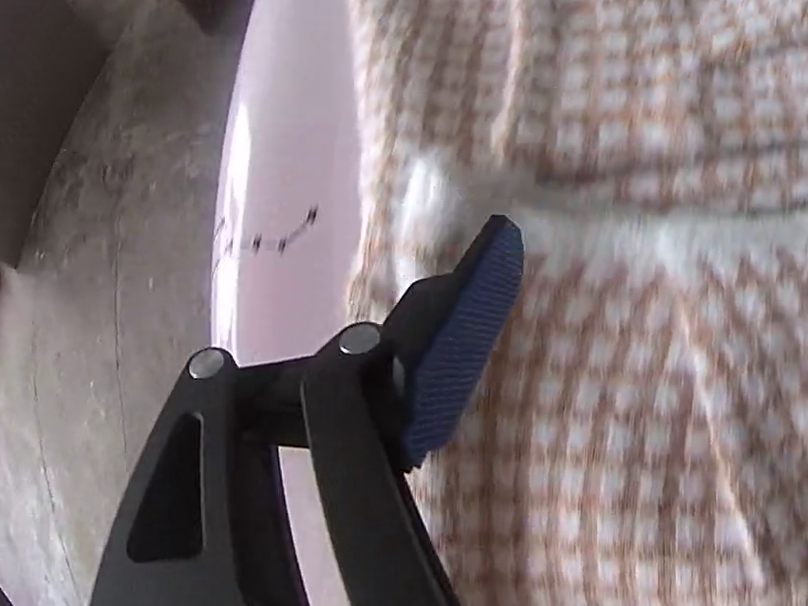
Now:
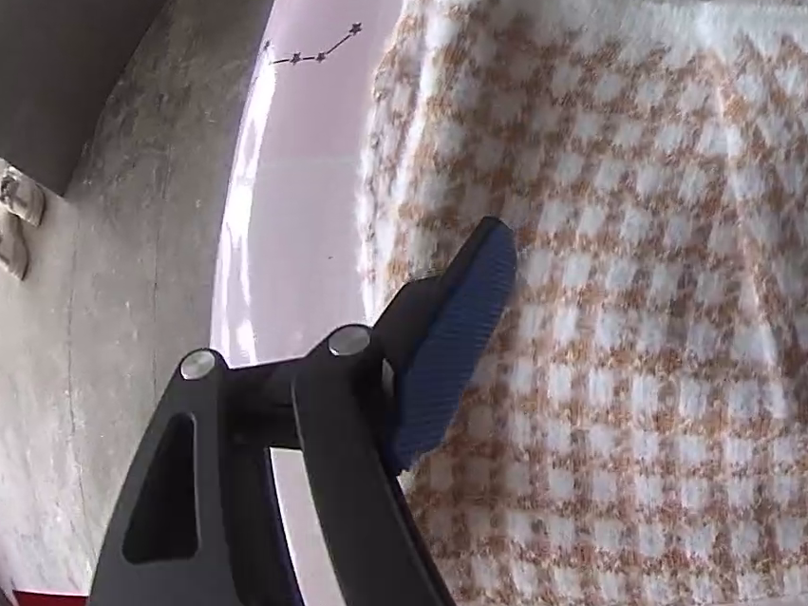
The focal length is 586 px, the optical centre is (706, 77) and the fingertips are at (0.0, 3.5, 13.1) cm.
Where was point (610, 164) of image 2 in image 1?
[588, 384]
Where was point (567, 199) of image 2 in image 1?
[553, 418]
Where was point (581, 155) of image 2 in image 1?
[560, 377]
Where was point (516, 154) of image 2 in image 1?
[501, 380]
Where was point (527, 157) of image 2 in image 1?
[510, 382]
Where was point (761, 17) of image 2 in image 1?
[718, 236]
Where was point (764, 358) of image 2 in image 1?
[743, 543]
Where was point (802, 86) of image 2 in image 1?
[761, 307]
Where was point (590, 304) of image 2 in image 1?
[589, 509]
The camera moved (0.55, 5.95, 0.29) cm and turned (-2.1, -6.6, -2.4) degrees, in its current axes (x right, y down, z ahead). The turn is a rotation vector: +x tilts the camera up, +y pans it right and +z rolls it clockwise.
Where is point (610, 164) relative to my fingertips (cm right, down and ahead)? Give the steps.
In image 1: (588, 384)
Lens distortion: too large to triangulate
Depth by eye ≈ 15.3 cm
Right of the camera = (x - centre x) × depth / focal length = (610 - 706) × 15.3 / 586 = -2.5 cm
Down from the camera = (y - centre y) × depth / focal length = (164 - 77) × 15.3 / 586 = 2.3 cm
Offset = (right, down, depth) - fingertips = (-2.5, 2.3, 15.3) - (0.0, 3.5, 13.1) = (-2.5, -1.2, 2.2) cm
Between the fingers? no
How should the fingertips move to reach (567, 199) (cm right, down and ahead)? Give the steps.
In image 1: (553, 418)
Lens distortion: too large to triangulate
Depth by eye ≈ 14.9 cm
Right of the camera ≈ -3.7 cm
Down from the camera ≈ 3.2 cm
Offset = (right, down, depth) - fingertips = (-3.7, 3.2, 14.9) - (0.0, 3.5, 13.1) = (-3.7, -0.3, 1.8) cm
Between the fingers? no
